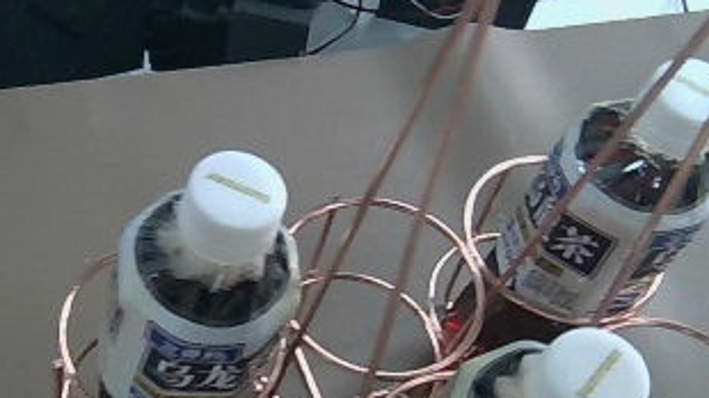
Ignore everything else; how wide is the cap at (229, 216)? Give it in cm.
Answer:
3.1
